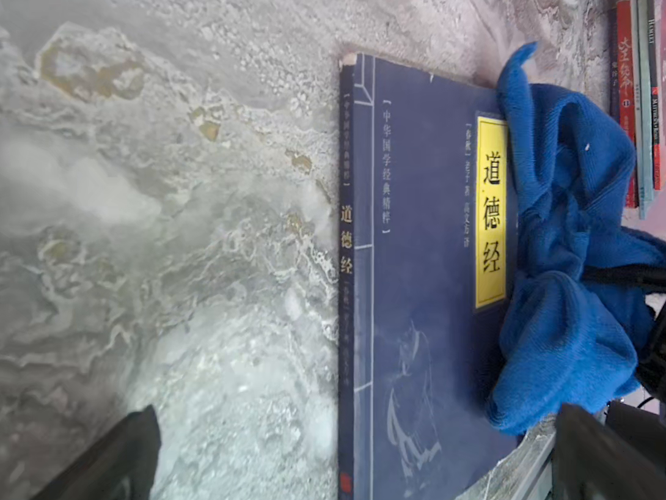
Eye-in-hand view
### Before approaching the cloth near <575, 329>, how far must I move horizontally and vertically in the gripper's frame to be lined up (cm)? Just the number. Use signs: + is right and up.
(+10.0, -4.8)

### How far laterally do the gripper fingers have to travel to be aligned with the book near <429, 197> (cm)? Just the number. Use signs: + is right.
+3.2

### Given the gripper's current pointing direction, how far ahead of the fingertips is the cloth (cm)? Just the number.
8.0

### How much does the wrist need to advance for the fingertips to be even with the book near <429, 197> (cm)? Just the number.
10.1

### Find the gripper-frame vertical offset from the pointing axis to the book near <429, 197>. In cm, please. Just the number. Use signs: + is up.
+0.5

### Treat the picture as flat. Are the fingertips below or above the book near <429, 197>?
below

